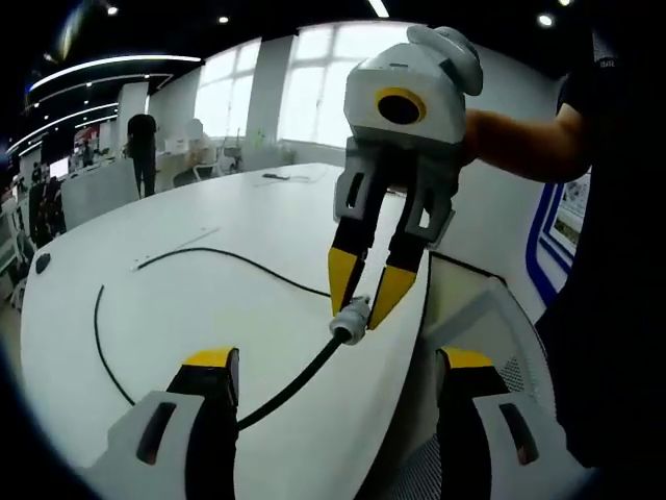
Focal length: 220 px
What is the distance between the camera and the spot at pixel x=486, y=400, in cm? 5.2
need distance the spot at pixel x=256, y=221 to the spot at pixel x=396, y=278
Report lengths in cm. 61.1
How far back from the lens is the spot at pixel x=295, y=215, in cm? 75.9
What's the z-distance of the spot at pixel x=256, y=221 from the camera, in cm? 66.4
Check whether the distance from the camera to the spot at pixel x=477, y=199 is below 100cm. No.
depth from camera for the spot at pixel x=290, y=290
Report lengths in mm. 413
